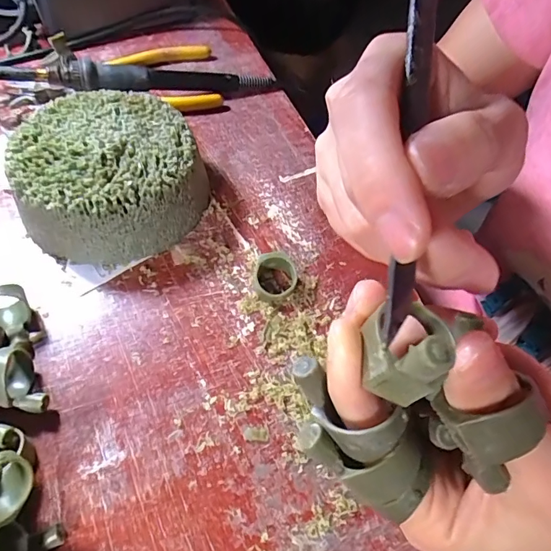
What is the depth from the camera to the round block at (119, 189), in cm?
25.6
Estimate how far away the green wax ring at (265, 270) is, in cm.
24.2
